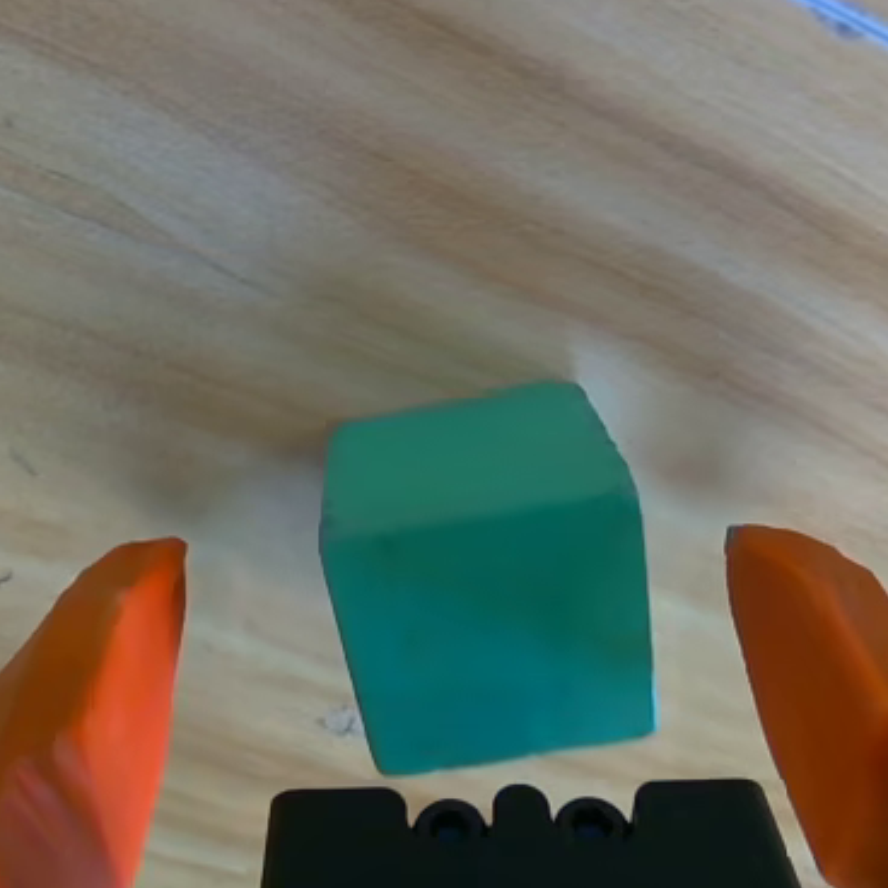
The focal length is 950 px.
The teal-green cube at <483, 556> measures 40 mm across.
The depth at the teal-green cube at <483, 556> is 120 mm.
